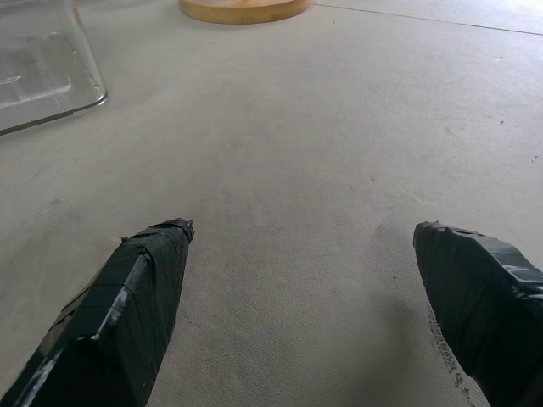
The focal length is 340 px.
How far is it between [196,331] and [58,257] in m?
0.063

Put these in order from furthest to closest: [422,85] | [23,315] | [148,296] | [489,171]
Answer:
[422,85] > [489,171] > [23,315] > [148,296]

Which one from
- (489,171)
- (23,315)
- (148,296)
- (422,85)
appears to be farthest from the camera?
(422,85)

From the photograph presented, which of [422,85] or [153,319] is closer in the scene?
[153,319]

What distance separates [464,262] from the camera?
0.075 meters

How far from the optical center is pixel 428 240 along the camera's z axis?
0.091 meters

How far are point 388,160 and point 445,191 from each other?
0.095 ft

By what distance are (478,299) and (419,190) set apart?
8.1 centimetres

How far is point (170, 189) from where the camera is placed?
0.148 meters

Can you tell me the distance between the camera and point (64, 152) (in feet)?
0.559

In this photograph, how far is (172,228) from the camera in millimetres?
89

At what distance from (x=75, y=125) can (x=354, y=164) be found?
0.508 feet

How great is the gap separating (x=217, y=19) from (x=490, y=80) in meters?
0.219

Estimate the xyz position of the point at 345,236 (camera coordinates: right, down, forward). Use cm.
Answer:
(2.9, 1.3, 12.5)

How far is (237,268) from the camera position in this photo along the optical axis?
115mm

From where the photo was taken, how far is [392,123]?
0.180 m

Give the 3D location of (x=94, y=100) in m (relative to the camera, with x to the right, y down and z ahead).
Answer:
(-0.103, -0.062, 0.199)

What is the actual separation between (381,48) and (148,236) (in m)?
0.242

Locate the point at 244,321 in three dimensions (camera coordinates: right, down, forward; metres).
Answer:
(-0.007, 0.036, 0.101)

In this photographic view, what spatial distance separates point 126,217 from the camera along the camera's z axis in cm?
13.6

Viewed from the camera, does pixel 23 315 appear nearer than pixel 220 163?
Yes

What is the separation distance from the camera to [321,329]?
9.9 centimetres

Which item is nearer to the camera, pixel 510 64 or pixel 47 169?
pixel 47 169
